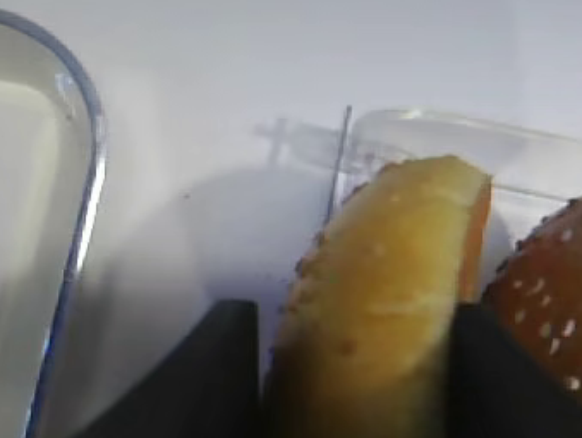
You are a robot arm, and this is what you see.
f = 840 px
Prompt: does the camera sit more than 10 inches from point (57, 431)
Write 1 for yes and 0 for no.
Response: 0

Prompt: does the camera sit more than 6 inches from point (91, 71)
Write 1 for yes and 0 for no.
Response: 1

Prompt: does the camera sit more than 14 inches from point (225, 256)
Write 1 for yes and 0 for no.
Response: 0

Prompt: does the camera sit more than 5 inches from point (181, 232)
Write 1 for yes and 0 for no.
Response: 1

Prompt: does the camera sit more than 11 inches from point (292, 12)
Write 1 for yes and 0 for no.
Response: 0

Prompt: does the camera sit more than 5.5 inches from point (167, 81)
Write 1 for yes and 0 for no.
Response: 1

